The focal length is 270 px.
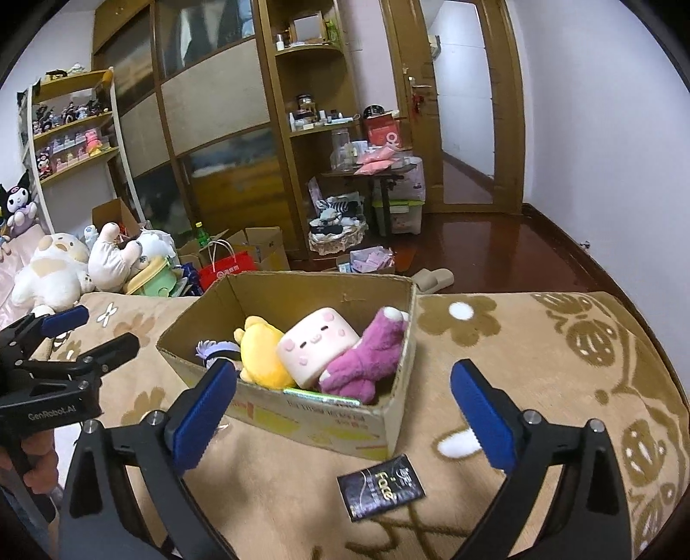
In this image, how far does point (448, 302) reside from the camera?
36.8 centimetres

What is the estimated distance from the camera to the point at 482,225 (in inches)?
64.06

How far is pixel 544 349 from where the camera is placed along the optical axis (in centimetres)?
25.8

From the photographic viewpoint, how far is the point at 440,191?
172.0 centimetres

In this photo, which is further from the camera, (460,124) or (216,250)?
(460,124)

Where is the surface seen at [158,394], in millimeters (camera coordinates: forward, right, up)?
(303, -277, -162)

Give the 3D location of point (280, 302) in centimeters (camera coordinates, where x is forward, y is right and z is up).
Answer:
(32.8, -8.0, -2.0)

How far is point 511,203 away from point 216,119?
6.688 feet

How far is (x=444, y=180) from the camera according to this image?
1.721m

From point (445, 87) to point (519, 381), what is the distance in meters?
1.870

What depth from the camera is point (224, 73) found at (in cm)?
90.3

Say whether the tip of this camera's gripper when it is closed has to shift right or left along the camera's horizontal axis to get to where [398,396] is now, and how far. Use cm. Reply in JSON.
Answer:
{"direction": "right", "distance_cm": 3.7}

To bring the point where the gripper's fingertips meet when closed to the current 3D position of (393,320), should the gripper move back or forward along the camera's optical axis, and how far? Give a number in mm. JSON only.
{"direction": "forward", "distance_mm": 99}

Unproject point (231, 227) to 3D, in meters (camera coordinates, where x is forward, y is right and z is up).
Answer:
(1.499, -0.688, 0.360)

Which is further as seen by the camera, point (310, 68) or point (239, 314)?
point (310, 68)

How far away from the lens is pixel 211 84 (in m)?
0.938

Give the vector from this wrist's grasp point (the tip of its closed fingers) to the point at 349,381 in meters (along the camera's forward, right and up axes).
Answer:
(0.106, 0.004, -0.051)

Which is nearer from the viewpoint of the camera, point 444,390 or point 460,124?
point 444,390

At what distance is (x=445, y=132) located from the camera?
151.6 cm

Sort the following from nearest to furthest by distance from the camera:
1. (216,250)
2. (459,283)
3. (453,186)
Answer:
(216,250)
(459,283)
(453,186)

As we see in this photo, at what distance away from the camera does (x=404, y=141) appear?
1.551 metres

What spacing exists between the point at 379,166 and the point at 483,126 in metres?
1.143

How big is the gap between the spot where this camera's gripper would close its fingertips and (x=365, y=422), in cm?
6.5

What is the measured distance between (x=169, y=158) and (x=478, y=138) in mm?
2009

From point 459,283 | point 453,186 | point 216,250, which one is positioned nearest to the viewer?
point 216,250

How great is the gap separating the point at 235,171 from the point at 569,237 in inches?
79.18

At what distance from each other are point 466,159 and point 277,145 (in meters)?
1.302
